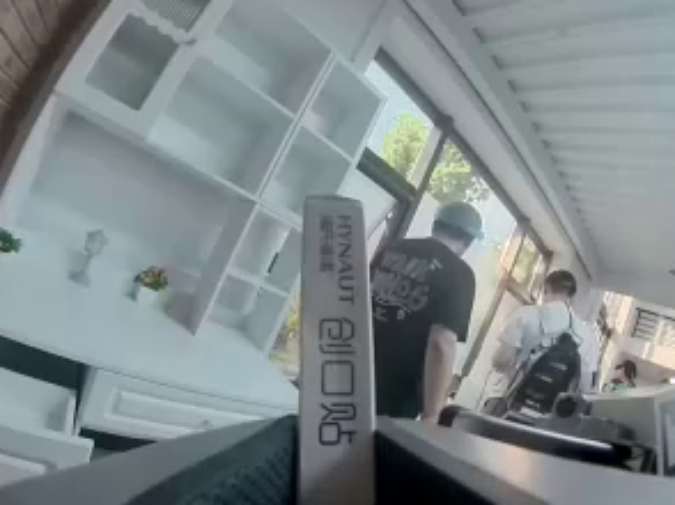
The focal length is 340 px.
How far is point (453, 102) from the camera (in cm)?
226.0
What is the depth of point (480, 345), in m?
3.357
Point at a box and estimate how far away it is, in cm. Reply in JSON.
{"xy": [331, 356], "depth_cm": 10.1}
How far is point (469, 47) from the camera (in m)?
1.904
